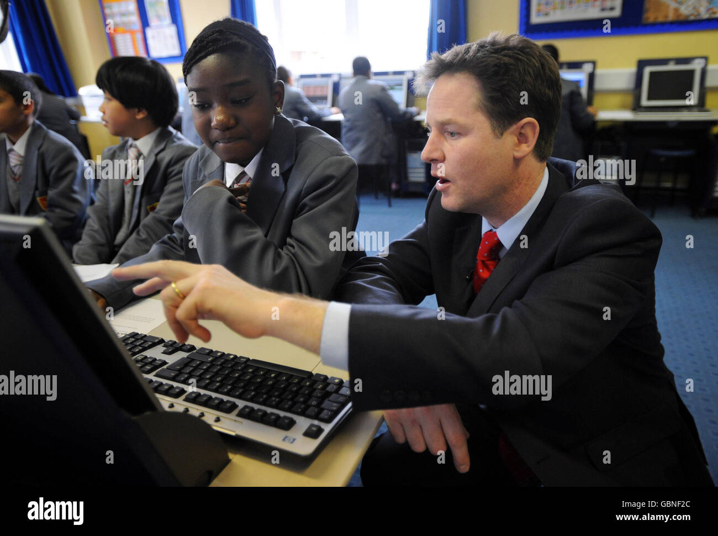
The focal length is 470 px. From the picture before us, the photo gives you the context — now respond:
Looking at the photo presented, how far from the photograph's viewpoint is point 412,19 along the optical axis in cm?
572

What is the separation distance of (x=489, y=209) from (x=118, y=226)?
159 cm

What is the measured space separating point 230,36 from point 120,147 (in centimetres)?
115

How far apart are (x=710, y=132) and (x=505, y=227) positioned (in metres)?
4.42

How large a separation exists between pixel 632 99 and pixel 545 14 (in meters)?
1.26

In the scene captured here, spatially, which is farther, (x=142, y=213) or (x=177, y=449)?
(x=142, y=213)

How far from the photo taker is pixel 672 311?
259 centimetres

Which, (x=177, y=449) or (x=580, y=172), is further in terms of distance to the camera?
(x=580, y=172)

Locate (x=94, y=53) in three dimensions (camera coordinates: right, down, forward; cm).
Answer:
(-382, -310, 679)

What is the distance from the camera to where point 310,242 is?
1.13 meters

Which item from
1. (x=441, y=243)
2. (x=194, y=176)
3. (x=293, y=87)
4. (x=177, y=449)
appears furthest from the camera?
(x=293, y=87)

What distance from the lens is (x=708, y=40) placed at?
4.43 metres

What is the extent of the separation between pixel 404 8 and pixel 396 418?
5968 mm

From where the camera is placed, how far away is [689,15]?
4395mm

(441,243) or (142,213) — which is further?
(142,213)

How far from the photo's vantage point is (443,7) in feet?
17.0

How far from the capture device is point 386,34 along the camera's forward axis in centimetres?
596

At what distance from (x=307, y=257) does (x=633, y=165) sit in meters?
4.06

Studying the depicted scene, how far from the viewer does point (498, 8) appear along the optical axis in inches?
202

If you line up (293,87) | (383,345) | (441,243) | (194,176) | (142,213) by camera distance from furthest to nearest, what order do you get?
(293,87)
(142,213)
(194,176)
(441,243)
(383,345)

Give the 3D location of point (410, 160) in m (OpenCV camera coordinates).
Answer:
(0.57, -1.19, 5.22)

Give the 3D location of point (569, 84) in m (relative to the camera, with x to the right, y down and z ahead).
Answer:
(1.79, -1.55, 3.99)

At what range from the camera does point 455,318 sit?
737 mm
